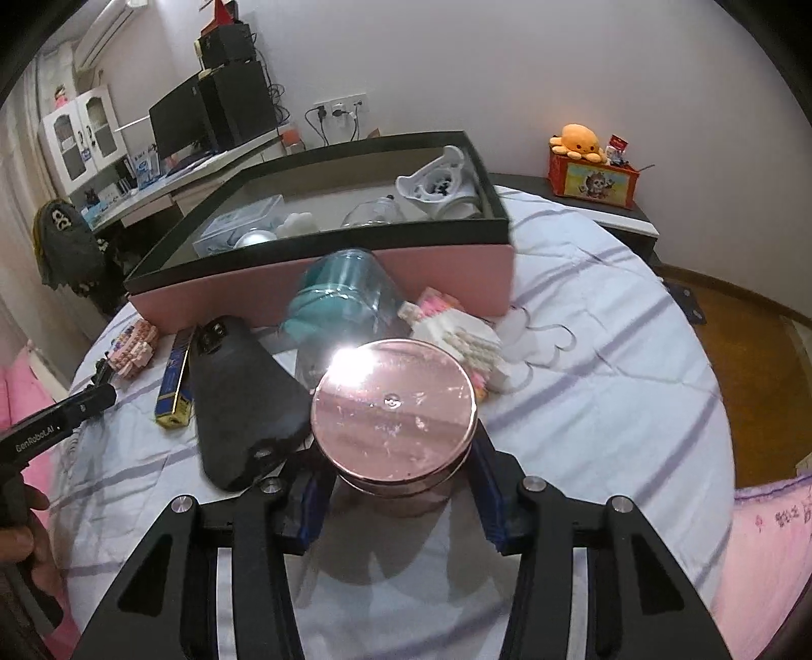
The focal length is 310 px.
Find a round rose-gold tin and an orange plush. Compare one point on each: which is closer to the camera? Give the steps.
Round rose-gold tin: pixel (393, 413), depth ≈ 8.5 cm
Orange plush: pixel (576, 143), depth ≈ 76.7 cm
Compare the depths: 8.5 < 76.7
Closer to the camera: round rose-gold tin
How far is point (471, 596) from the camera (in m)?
0.084
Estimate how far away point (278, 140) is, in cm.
105.4
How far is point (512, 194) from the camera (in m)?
0.273
